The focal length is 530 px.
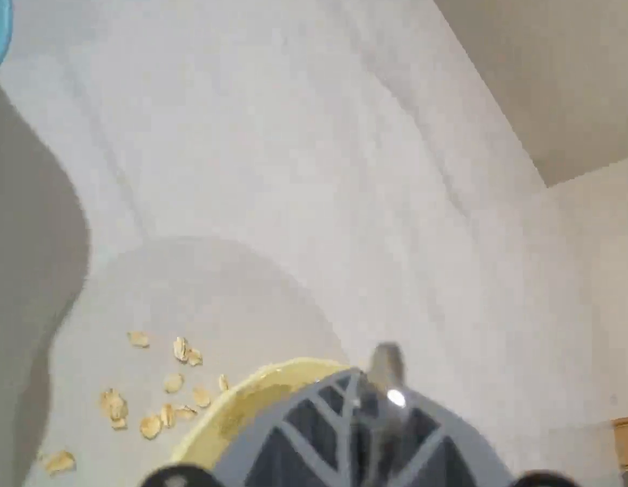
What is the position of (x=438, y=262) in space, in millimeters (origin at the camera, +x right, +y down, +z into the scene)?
(106, 17, 444)

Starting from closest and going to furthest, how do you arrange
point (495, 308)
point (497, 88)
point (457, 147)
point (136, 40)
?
point (136, 40), point (495, 308), point (457, 147), point (497, 88)

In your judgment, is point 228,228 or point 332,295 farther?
point 332,295

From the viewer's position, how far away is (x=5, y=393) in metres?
0.151

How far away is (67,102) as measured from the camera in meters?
0.200

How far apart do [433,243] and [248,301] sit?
24.7 cm

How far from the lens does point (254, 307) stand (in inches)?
9.67

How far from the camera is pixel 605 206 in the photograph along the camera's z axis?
110.8cm

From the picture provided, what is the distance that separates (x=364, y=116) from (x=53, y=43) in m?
0.258

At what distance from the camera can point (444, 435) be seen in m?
0.089

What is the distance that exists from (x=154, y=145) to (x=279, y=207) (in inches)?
3.15

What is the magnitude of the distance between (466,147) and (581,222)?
652 millimetres

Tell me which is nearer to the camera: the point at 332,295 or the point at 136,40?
the point at 136,40

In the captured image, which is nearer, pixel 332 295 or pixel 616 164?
pixel 332 295

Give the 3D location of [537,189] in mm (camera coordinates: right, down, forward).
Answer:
(411, -98, 931)

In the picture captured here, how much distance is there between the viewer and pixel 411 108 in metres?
0.512

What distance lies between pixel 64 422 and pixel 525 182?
2.770ft

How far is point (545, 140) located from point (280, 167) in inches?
39.14

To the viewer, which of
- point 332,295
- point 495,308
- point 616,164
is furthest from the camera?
point 616,164

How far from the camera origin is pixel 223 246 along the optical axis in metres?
0.242

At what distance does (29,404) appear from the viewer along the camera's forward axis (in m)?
0.155

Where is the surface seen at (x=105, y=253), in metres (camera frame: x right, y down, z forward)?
(-0.076, 0.004, 0.192)

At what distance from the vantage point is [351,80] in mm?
416
